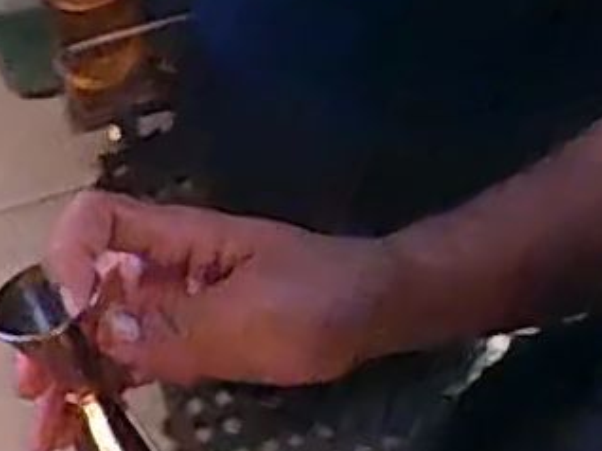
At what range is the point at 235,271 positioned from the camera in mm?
455

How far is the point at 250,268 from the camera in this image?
456 mm

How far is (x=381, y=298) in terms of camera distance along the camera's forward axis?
0.46 m

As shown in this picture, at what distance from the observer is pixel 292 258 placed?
46.2cm

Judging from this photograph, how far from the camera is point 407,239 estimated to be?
493mm

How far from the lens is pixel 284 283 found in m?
0.46

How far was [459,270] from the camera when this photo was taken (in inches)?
18.46

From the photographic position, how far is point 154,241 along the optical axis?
455 millimetres

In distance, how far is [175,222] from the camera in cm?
45.5
